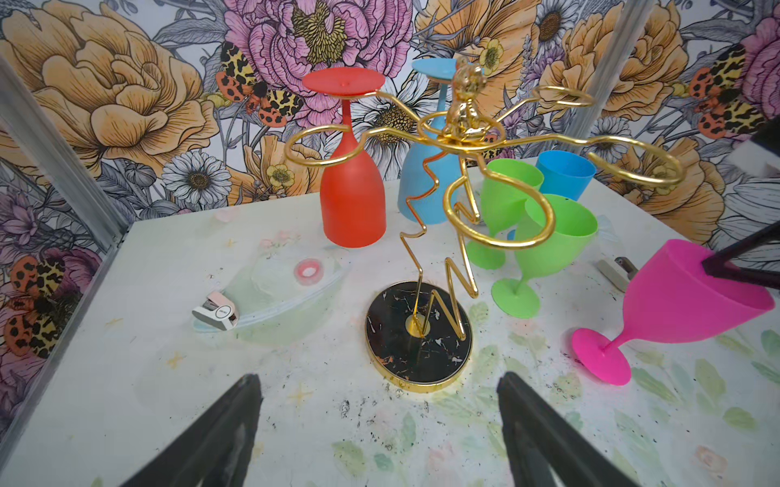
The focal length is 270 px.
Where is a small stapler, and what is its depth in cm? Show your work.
Position in the image: (217, 313)
Endpoints: (204, 302), (236, 324)
Span in pixels = √((236 - 204)² + (324 - 302)²) = 39 px
True span ≈ 5.7 cm
Depth = focal length · true span / span in pixels = 270 · 5.7 / 39 = 39.5 cm
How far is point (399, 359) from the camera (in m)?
0.361
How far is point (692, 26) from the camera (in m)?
0.559
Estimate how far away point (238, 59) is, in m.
0.490
